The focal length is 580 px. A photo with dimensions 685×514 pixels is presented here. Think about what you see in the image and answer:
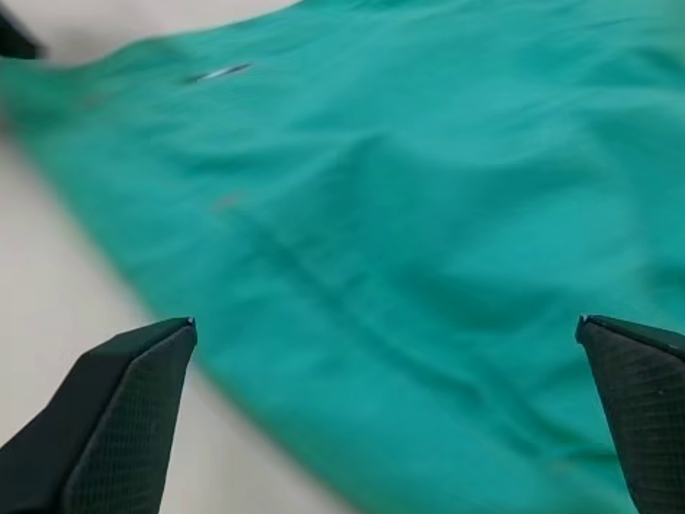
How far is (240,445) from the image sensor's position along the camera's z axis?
0.15 m

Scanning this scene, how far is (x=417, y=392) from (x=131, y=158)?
0.474 ft

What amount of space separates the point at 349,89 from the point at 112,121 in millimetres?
104

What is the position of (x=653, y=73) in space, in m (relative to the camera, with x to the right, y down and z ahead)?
(0.154, -0.091, 0.288)

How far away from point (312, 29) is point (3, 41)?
0.15 metres

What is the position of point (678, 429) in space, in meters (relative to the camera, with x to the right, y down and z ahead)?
(0.044, 0.022, 0.073)

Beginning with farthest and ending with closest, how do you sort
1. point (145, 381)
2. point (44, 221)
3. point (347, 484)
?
1. point (44, 221)
2. point (347, 484)
3. point (145, 381)

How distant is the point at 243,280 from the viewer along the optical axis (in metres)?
0.18

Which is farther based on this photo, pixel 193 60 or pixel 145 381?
pixel 193 60

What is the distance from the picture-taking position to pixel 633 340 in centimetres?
8.6

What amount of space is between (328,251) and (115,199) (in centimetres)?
8.7

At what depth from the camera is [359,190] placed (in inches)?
7.78

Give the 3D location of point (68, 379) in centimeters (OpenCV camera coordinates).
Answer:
(-3.5, 1.6, 7.1)

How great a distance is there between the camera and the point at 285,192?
0.653ft

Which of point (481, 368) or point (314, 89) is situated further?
point (314, 89)

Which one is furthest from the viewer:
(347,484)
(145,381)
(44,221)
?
(44,221)

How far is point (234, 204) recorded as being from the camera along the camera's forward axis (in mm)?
201

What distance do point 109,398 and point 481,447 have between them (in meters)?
0.11

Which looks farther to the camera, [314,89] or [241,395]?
[314,89]

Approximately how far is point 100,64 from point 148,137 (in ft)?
0.23

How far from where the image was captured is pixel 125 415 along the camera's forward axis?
0.07 metres

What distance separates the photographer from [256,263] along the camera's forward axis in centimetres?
18.4

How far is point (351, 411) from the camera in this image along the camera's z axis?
15.4 centimetres
